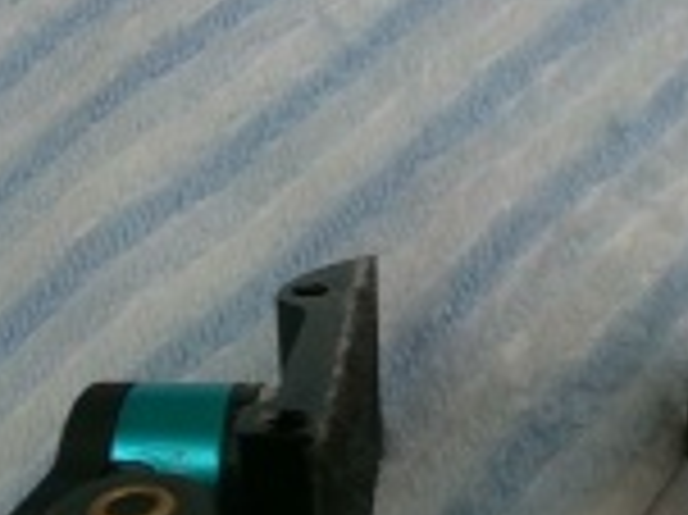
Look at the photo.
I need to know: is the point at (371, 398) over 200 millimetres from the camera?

No.

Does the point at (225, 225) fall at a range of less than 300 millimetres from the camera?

Yes.

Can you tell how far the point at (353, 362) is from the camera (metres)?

0.084 metres.

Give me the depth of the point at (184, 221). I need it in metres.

0.130 metres.

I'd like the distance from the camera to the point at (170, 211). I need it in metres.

0.131 metres.

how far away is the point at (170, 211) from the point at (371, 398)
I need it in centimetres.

4.8 centimetres.

